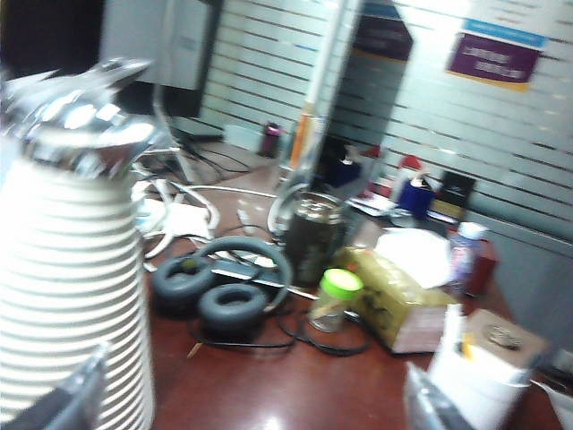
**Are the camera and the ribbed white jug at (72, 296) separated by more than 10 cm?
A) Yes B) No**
A

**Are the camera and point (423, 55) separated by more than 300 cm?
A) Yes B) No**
B

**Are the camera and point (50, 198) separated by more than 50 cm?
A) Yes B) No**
B

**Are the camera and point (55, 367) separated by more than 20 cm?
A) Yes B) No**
A

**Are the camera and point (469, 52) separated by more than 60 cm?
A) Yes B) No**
A

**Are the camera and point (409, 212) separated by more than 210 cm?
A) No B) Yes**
A

